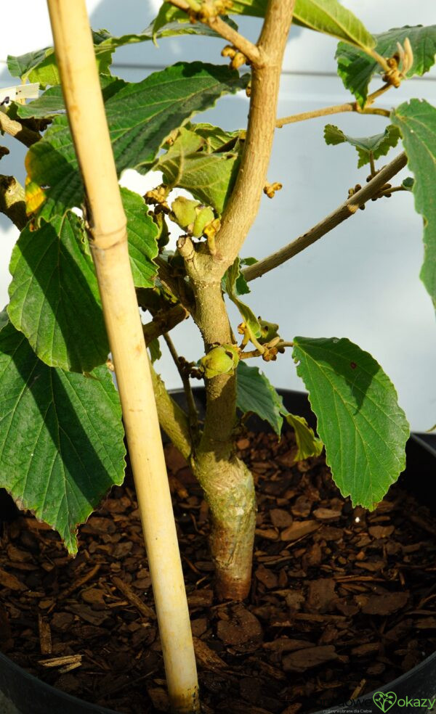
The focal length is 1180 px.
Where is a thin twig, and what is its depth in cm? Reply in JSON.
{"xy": [328, 221], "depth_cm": 62.0}
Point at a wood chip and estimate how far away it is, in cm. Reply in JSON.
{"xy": [309, 658], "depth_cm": 65.1}
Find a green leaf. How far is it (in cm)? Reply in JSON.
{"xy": [128, 128], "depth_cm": 50.2}
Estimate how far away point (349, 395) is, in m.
0.620
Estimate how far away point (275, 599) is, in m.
0.707
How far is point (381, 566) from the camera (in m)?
0.726
